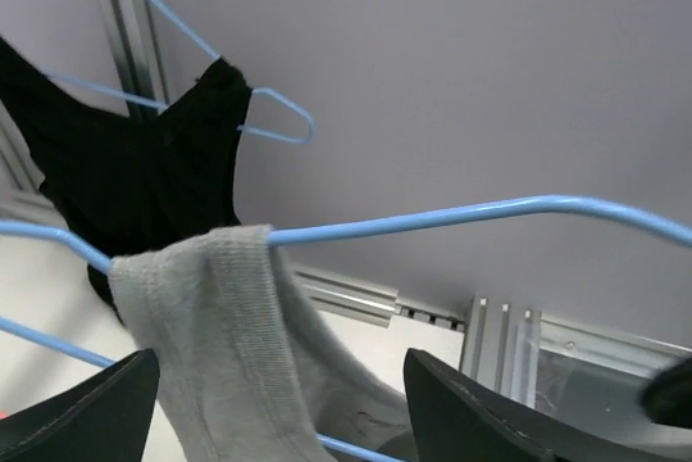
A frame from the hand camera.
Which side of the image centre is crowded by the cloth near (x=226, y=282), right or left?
Left
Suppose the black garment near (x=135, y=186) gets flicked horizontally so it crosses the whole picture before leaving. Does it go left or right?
Right
